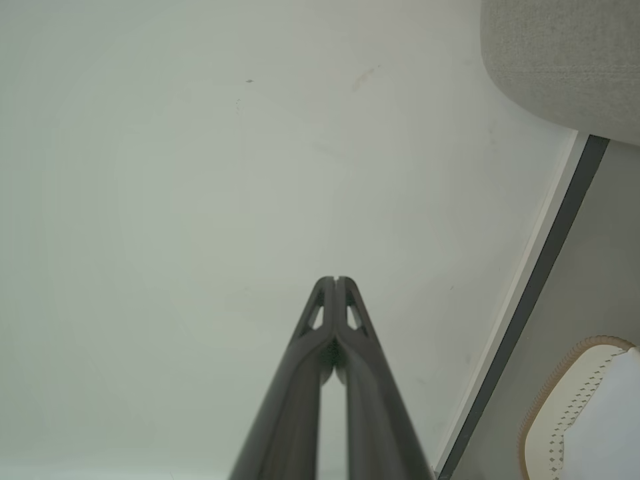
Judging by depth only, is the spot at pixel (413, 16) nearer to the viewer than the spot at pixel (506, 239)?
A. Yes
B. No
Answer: A. Yes
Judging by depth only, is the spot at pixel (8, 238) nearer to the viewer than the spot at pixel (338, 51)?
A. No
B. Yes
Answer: A. No
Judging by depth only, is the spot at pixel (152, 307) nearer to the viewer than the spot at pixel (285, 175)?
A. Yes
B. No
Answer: B. No
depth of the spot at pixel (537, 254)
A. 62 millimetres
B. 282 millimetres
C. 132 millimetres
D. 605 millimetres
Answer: D. 605 millimetres
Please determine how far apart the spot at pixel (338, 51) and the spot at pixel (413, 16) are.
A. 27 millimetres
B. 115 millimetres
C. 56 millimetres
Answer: B. 115 millimetres
